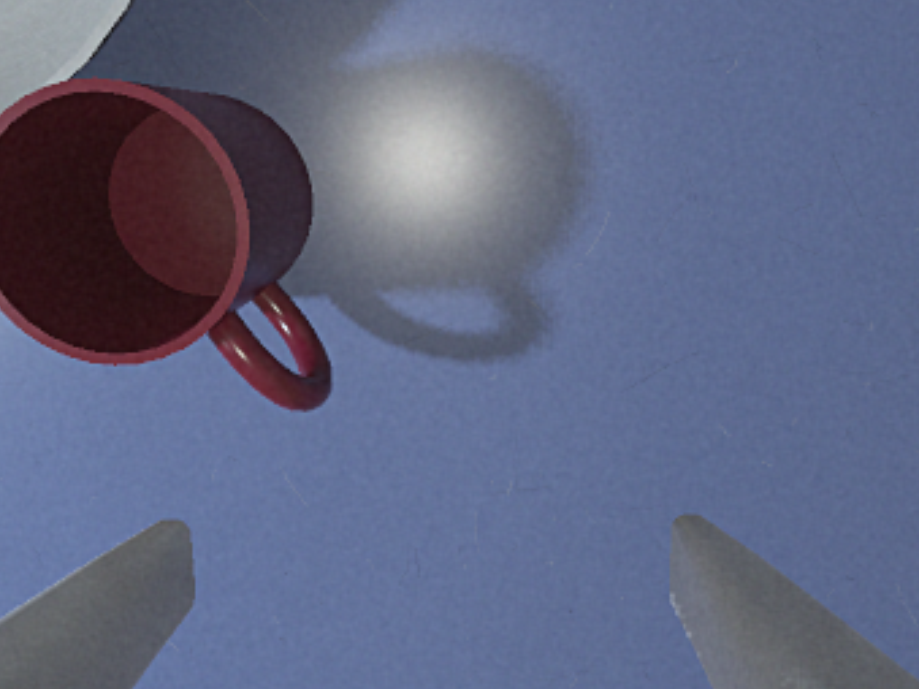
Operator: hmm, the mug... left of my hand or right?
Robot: Left, that's it.
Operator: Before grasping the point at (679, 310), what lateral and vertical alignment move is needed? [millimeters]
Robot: Slide 75 millimeters to the right and 12 millimeters up.
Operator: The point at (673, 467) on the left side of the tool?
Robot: No.
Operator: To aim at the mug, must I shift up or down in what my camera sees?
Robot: I'd say up.
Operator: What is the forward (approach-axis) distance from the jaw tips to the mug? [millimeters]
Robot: 147 millimeters along the approach axis.
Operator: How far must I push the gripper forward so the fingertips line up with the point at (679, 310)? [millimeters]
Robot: Close to 154 millimeters.
